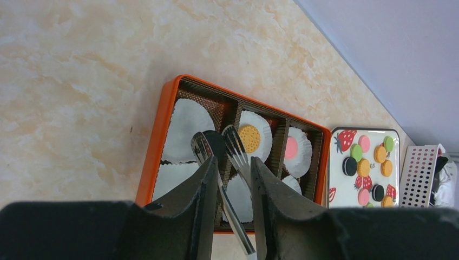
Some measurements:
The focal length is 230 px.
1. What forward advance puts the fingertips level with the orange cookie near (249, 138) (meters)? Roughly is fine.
Approximately 0.17 m
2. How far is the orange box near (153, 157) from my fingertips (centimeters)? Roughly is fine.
Approximately 18 cm
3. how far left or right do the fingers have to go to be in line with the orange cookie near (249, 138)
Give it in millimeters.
Right 28 mm
